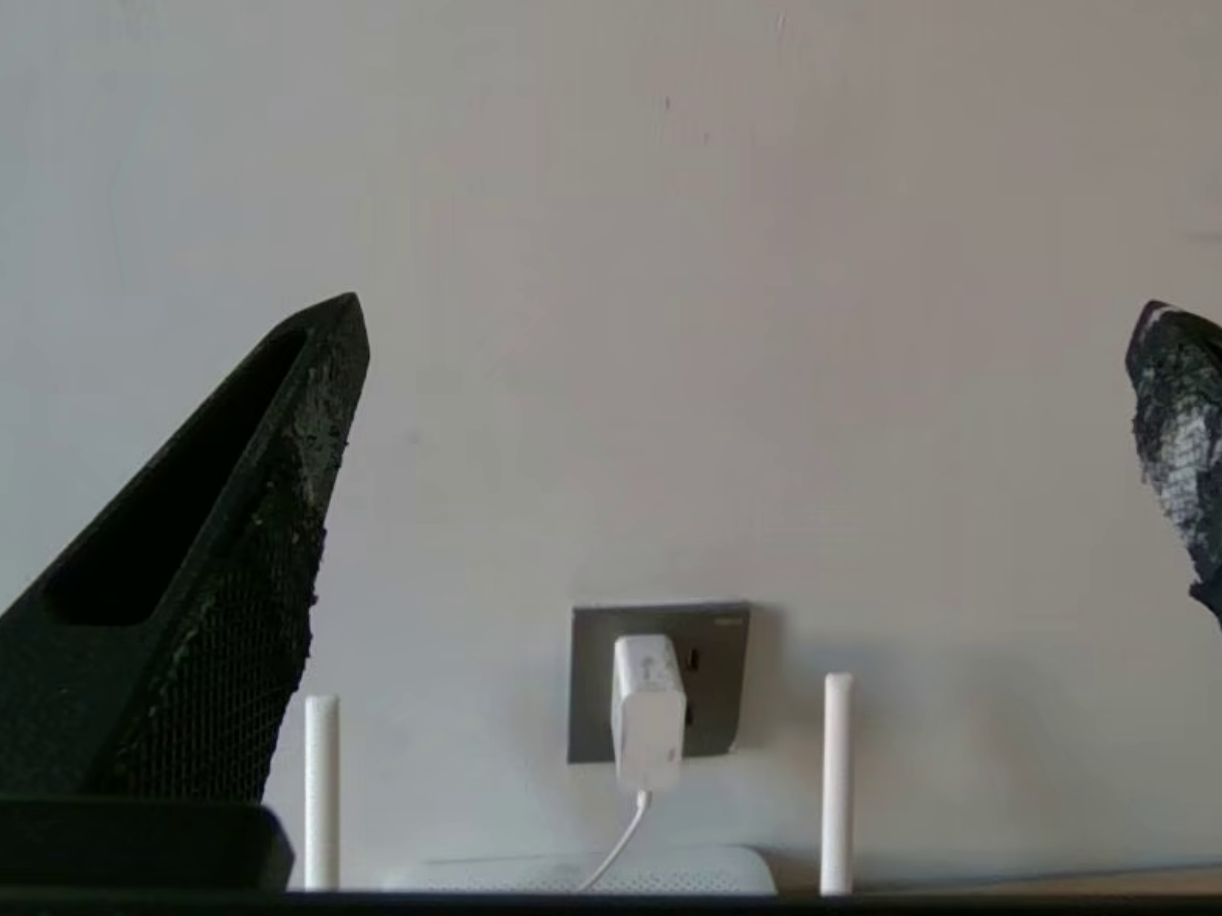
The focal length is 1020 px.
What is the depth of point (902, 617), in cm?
50.5
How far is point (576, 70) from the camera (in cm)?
41.2
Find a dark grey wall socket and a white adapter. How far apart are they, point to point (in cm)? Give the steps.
Dark grey wall socket: pixel (702, 626), depth ≈ 49.6 cm
White adapter: pixel (646, 696), depth ≈ 48.1 cm
Offset in the image plane ≈ 4.0 cm
Depth offset = 49.6 - 48.1 = 1.5 cm
Straight-line distance = √(offset in the image plane² + depth offset²) = √(4.0² + 1.5²) = 4.3 cm
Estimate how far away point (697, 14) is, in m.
0.410
